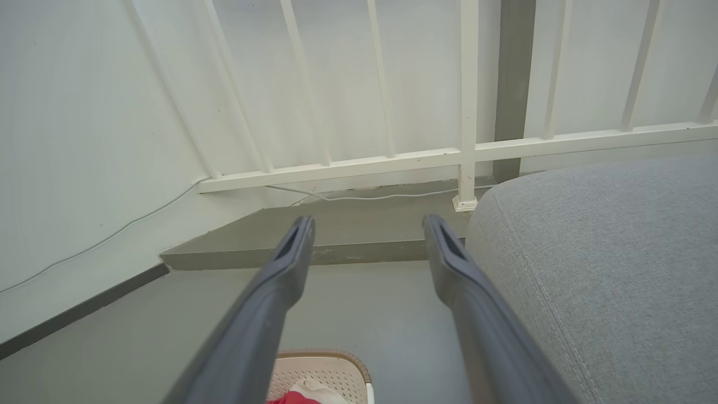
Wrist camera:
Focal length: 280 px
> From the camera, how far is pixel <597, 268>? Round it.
about 10 inches
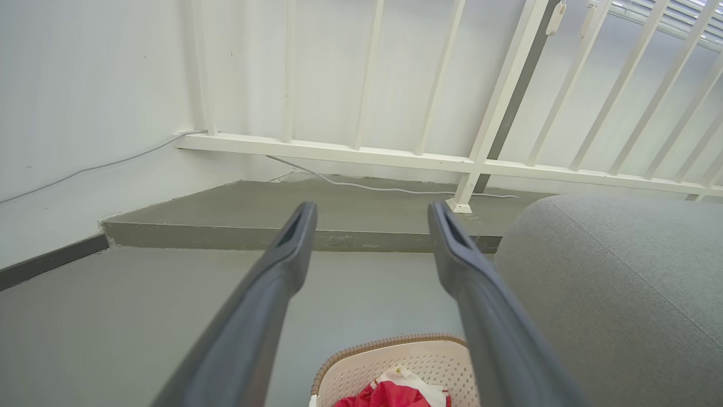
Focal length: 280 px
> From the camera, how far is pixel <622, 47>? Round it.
about 31 inches
